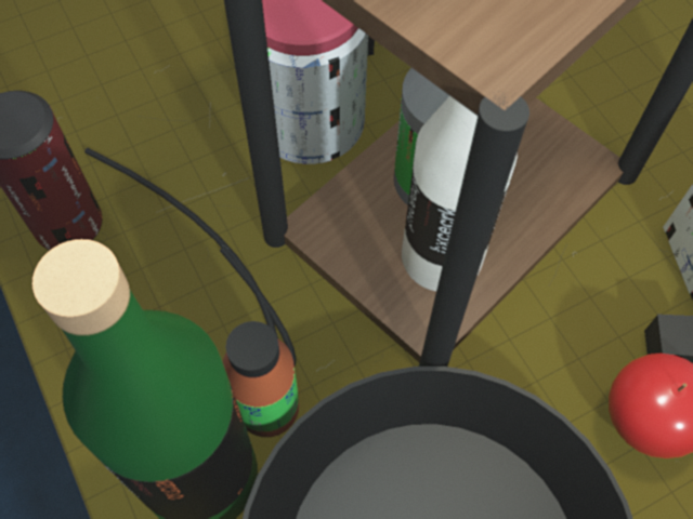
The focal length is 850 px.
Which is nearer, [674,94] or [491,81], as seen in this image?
[491,81]

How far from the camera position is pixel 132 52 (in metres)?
0.732

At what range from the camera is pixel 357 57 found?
0.591 metres

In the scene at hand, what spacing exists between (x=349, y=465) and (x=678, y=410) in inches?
8.35

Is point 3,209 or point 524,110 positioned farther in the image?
point 3,209

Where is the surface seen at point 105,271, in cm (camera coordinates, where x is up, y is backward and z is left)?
(-0.4, -30.1, 8.5)

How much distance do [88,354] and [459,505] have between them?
1.025ft

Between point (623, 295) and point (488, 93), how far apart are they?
1.125 feet

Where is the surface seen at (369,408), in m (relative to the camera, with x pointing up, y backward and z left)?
(-0.098, -0.563, -0.015)

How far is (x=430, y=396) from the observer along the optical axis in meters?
0.566

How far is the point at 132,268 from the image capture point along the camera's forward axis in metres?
0.637

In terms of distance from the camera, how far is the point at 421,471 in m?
0.565

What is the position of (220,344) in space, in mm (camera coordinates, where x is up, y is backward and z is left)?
(-61, -610, 90)

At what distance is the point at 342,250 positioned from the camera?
62.9cm

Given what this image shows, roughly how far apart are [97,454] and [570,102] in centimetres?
49.3

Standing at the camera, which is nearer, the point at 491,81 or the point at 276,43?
the point at 491,81

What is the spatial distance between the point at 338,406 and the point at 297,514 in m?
0.075

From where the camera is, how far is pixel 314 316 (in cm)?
62.0

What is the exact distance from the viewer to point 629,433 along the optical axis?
1.785ft

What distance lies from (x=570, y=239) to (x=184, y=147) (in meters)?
0.313

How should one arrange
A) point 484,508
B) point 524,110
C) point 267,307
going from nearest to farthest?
point 524,110
point 484,508
point 267,307

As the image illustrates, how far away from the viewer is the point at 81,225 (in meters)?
0.620

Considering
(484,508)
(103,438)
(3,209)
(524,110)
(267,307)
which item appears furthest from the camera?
(3,209)
